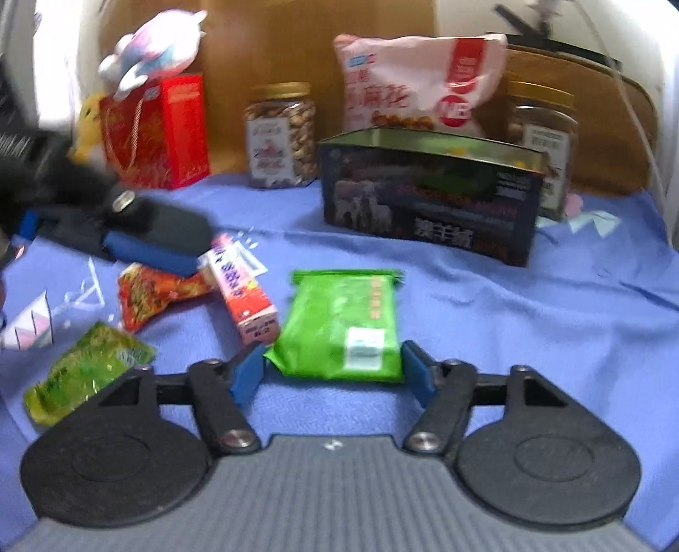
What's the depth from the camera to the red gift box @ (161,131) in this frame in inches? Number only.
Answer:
15.8
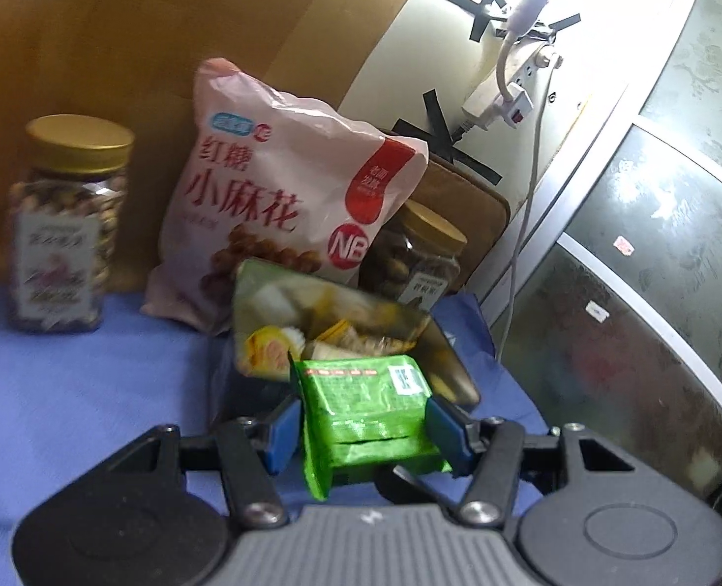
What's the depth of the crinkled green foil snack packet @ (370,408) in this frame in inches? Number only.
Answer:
5.7
